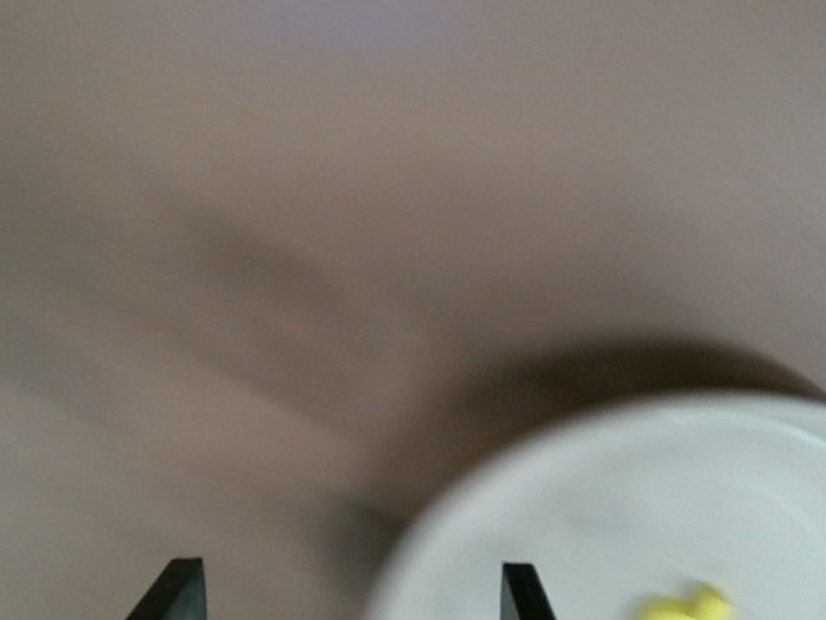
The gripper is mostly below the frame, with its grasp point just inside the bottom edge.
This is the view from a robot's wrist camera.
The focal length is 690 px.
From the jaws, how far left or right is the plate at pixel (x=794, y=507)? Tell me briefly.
Looks like 13.4 cm right.
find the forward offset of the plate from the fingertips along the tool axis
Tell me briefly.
The plate is 4.8 cm ahead.
